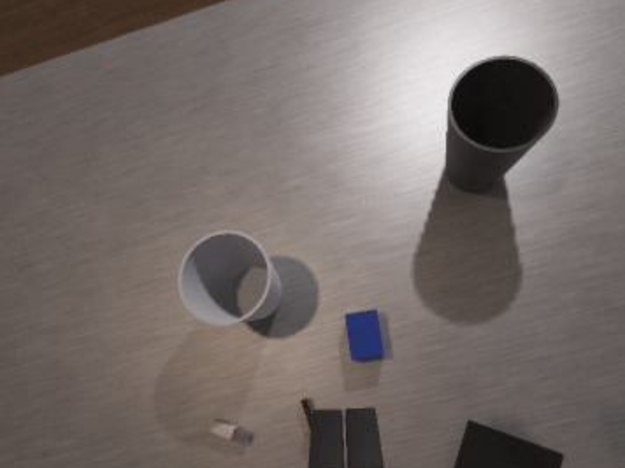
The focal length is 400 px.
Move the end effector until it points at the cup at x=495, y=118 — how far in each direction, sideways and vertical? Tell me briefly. Move 155 millimeters right and 86 millimeters up to align with the cup at x=495, y=118.
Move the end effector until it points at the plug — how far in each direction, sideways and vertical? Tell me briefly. Move 108 millimeters left and 198 millimeters down to align with the plug.
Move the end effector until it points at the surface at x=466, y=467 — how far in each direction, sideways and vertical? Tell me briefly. Move 120 millimeters right and 207 millimeters down to align with the surface at x=466, y=467.
